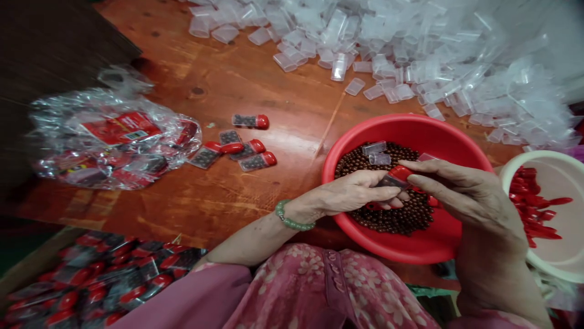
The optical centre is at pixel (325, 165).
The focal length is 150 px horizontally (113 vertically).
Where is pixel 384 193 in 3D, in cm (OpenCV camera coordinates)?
(6.7, 4.2, 16.8)

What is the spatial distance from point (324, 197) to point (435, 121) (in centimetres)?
28.5

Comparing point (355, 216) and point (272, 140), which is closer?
point (355, 216)

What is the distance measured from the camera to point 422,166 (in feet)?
0.524

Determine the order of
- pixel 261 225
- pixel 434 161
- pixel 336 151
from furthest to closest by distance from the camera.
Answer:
pixel 336 151 → pixel 261 225 → pixel 434 161

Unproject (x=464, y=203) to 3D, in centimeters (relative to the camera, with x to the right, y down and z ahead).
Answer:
(13.2, 4.8, 14.1)

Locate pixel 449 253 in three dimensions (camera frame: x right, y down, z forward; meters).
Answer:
(0.194, 0.182, 0.231)

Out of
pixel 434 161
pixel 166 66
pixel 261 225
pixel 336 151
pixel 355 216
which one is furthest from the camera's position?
pixel 166 66

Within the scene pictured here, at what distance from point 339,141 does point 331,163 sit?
0.158 ft

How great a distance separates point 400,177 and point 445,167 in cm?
4.5

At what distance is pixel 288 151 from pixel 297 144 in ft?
0.098

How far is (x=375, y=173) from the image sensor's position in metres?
0.176

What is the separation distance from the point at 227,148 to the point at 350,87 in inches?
14.04

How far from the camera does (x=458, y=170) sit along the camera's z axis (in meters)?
0.146

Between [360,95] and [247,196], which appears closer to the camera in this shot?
[247,196]

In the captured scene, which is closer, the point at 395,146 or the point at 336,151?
the point at 336,151

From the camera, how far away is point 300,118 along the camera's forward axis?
35.4 centimetres

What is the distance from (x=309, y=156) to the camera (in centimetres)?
34.0

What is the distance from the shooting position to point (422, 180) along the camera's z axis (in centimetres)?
16.7

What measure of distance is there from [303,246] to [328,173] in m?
0.186

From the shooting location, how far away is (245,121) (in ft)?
1.052

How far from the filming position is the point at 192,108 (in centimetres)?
31.4

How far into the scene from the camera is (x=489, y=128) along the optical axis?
0.468 meters
